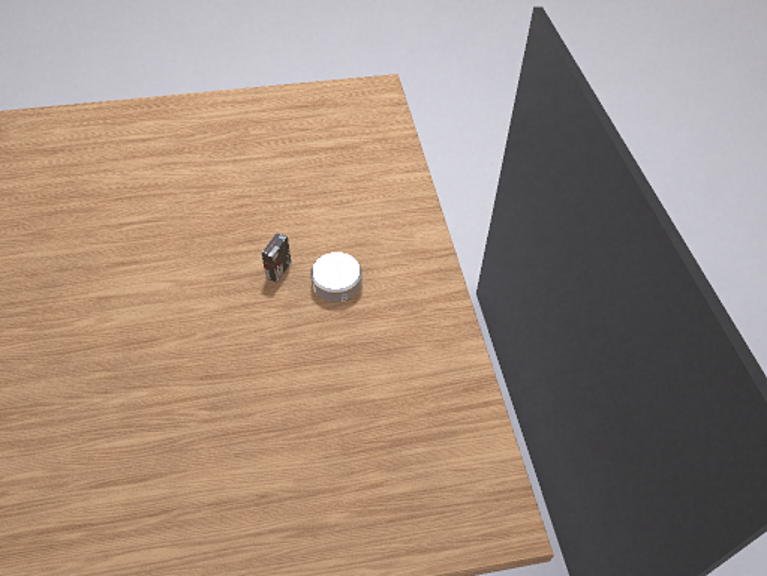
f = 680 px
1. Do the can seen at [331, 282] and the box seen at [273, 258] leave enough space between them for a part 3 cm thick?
yes
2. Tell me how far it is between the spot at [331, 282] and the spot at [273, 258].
about 10 cm
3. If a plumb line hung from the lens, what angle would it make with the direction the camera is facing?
about 38°
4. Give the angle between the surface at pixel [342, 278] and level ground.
about 1°
